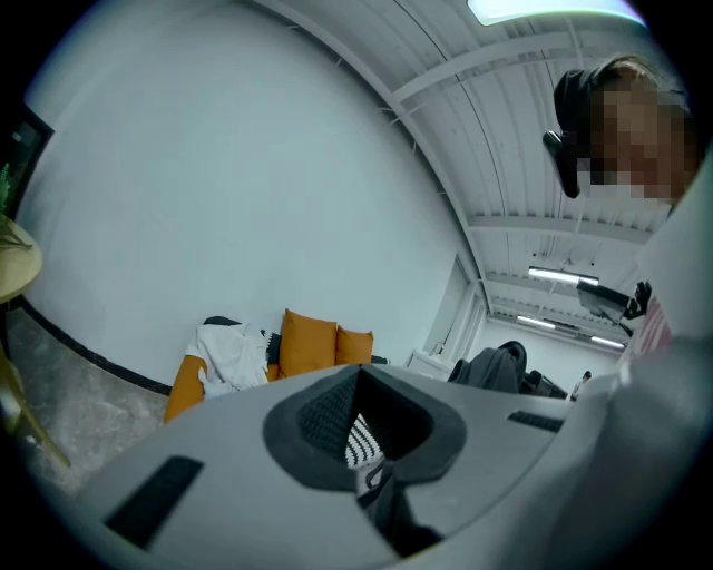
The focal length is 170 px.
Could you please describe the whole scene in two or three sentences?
A wide-angle camera looks across a large room with a pale, bare wall and a white ceiling crossed by beams. Orange cushions and a white cloth rest on seating near the wall, and part of a yellowish piece of furniture is visible at the left edge. A smooth grey surface with black parts fills the bottom of the view, while a person with a blurred-out face appears at the upper right.
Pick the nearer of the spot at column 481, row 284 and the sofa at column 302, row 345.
the sofa at column 302, row 345
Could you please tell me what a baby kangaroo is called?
A joey
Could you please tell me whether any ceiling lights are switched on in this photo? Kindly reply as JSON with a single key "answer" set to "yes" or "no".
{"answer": "yes"}
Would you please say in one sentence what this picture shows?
This is a tilted fisheye view of an indoor room, with a grey and black device in the foreground, an orange seat by a plain wall, and a person whose face is pixelated at the upper right.
